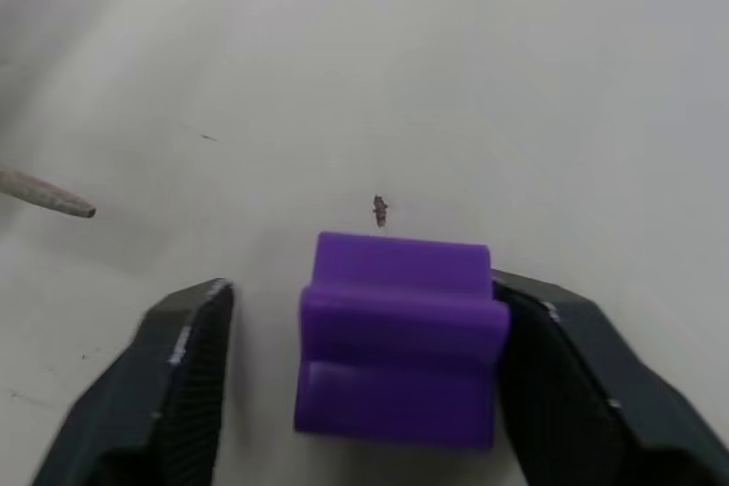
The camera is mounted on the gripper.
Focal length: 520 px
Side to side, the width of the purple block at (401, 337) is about 3.2 centimeters.
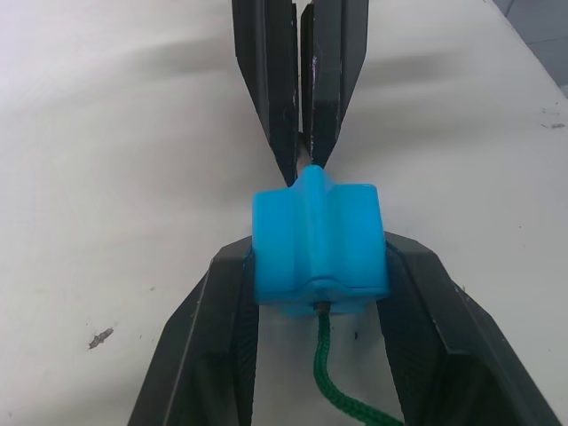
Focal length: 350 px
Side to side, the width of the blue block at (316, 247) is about 3.0 centimeters.
